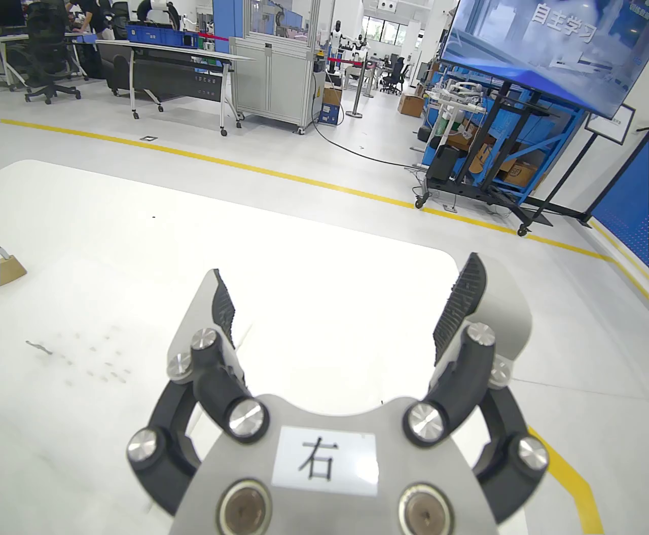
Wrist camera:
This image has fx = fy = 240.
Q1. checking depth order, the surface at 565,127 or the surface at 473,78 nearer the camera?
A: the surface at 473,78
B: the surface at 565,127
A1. B: the surface at 565,127

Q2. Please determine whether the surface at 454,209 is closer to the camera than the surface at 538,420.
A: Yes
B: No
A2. B: No

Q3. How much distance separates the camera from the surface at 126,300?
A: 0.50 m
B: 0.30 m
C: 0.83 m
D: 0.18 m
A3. B: 0.30 m

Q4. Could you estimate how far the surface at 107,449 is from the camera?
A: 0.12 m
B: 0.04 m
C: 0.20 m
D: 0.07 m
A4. C: 0.20 m

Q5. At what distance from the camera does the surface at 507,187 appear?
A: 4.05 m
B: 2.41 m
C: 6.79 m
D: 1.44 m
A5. B: 2.41 m

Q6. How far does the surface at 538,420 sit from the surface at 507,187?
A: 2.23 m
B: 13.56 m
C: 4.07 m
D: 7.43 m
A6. A: 2.23 m

